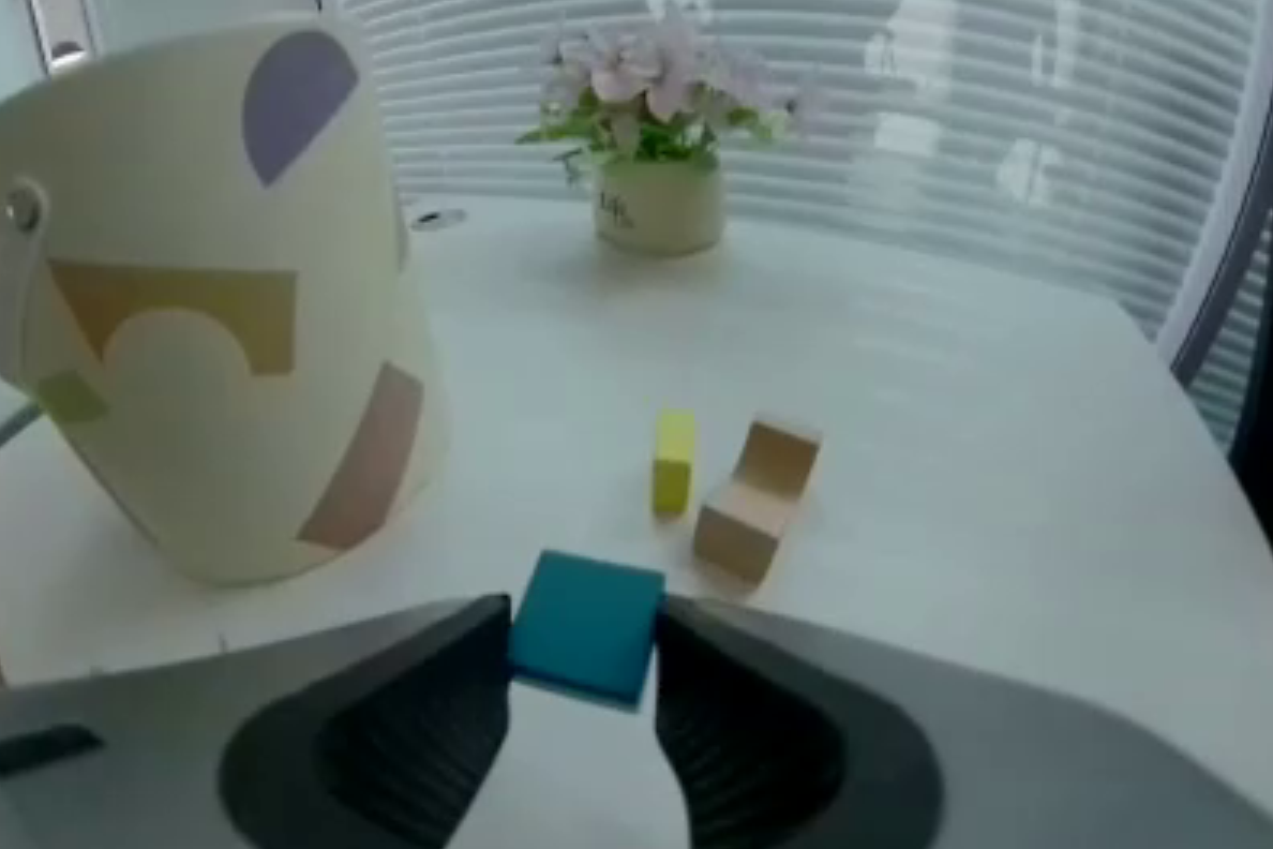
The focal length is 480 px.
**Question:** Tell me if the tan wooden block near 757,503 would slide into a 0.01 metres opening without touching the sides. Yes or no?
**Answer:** no

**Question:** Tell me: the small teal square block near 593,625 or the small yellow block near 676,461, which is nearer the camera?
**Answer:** small teal square block

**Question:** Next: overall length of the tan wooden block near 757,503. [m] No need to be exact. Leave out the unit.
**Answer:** 0.06

